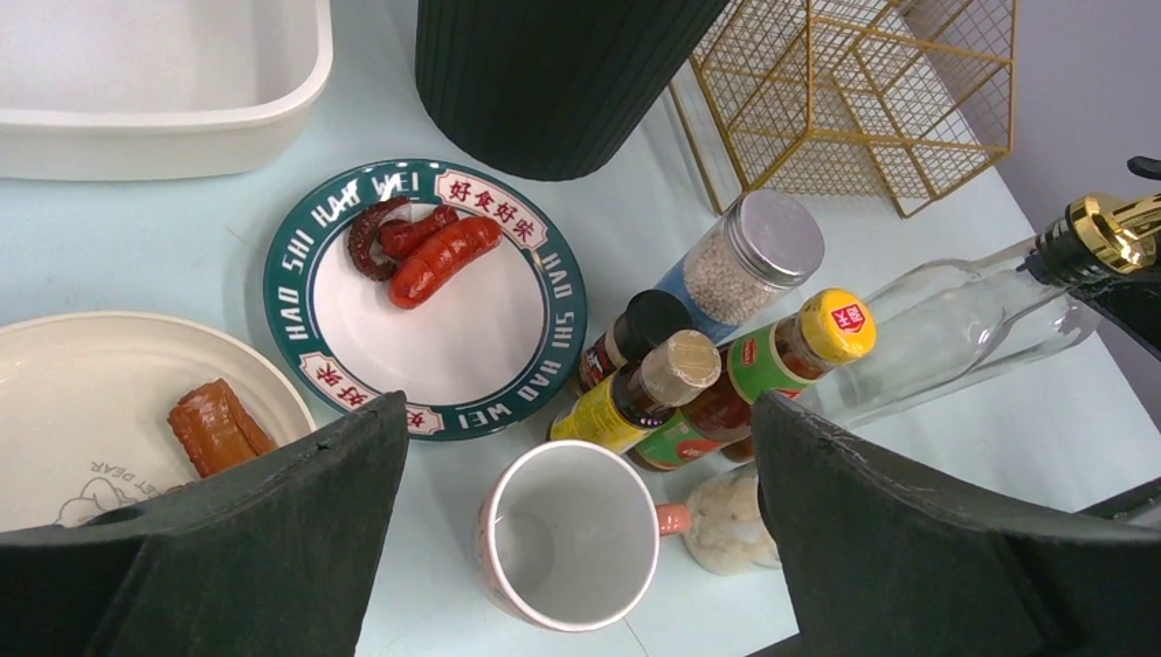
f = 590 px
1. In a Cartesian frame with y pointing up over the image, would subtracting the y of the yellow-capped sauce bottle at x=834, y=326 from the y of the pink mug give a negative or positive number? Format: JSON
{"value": "negative"}
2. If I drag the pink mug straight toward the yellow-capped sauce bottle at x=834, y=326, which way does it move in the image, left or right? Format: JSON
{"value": "right"}
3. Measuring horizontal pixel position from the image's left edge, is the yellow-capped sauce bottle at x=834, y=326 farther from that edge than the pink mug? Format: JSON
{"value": "yes"}
